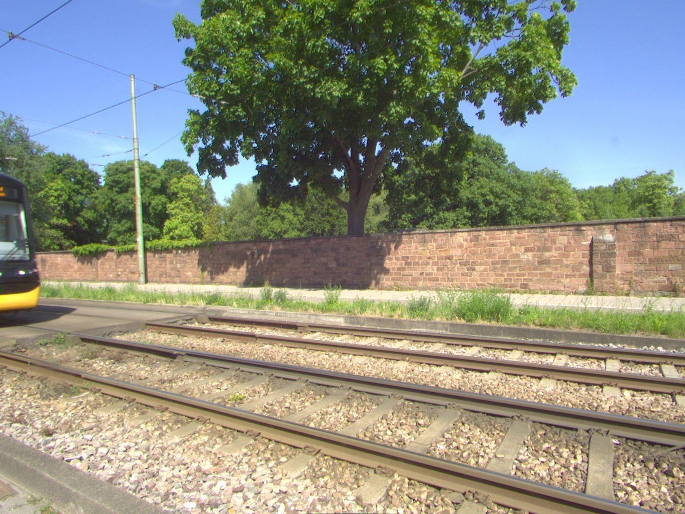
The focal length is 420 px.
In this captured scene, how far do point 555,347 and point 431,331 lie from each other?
8.04 feet

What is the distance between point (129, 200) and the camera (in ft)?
263

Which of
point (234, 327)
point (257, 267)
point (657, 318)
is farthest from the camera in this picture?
point (257, 267)

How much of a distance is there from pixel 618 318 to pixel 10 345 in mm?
10967

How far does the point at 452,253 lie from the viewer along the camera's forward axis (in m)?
14.2

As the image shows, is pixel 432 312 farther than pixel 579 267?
No

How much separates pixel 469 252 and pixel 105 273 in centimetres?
2229

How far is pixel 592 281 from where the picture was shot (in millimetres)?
11964

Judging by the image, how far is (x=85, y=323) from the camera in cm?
949

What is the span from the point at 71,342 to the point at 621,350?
9469 mm

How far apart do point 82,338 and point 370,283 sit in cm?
981

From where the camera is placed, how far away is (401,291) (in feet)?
49.0

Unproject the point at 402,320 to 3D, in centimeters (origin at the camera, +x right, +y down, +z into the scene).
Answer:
(124, 127, 871)

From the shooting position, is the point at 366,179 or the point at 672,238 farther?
the point at 366,179

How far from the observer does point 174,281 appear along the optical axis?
22335 millimetres

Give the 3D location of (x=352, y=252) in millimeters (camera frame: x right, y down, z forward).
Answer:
(406, -148, 16254)

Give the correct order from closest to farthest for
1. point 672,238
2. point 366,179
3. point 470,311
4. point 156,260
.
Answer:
point 470,311 < point 672,238 < point 366,179 < point 156,260

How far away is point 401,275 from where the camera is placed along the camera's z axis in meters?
15.2

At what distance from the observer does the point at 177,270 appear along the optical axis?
874 inches

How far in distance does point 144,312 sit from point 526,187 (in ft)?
161

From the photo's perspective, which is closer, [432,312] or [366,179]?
[432,312]

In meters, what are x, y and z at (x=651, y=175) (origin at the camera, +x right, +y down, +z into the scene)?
(44.77, -11.29, 60.59)

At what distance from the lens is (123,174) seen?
264 ft
